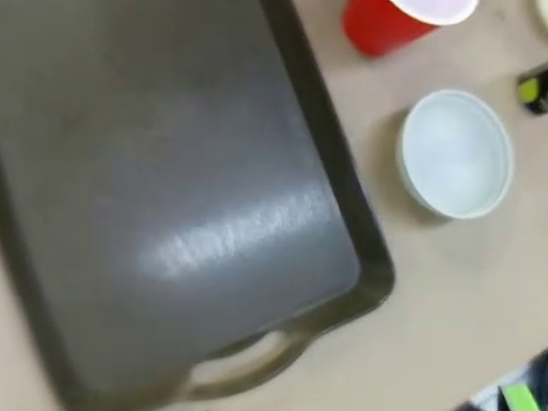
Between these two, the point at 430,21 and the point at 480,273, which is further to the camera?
the point at 480,273

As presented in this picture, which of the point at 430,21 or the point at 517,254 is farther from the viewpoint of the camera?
the point at 517,254

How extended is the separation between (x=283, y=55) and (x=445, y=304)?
271 millimetres

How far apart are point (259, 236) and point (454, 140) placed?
7.99 inches

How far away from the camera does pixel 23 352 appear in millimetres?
348

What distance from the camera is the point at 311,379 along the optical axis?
420mm

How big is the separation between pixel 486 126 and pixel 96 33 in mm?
360

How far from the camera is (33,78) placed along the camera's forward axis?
1.204 ft

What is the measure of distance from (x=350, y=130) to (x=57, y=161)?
0.804ft

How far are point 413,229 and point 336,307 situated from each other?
0.348 ft

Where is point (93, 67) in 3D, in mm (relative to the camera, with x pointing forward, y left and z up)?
(381, 144, 109)

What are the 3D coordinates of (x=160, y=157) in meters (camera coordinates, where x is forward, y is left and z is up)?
(0.391, 0.089, 0.037)

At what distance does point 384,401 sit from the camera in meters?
0.436

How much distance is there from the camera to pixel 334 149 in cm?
41.3

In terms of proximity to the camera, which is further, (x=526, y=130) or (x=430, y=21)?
(x=526, y=130)

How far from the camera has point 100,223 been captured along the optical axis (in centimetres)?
37.5

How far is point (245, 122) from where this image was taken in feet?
1.352

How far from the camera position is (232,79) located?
41.2 cm

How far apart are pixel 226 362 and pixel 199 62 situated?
0.241 metres

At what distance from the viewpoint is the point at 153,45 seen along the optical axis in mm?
395

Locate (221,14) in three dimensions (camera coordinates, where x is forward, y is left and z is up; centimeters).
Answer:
(41.3, 4.7, 16.1)
